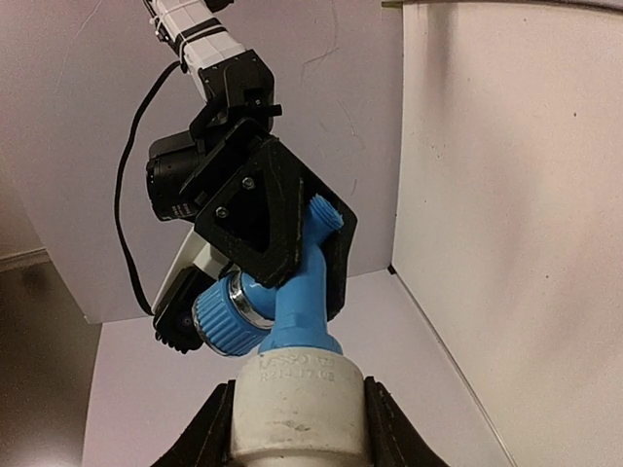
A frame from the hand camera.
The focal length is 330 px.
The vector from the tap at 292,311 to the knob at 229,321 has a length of 48 mm.
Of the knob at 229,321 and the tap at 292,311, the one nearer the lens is the tap.
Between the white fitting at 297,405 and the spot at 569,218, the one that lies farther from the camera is the spot at 569,218.
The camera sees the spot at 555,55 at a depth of 283 mm.
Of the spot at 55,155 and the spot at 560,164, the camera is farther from the spot at 55,155.
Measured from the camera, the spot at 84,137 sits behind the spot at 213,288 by 454 mm.
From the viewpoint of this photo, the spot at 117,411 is 648 mm away.
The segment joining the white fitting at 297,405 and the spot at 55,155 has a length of 804 mm.
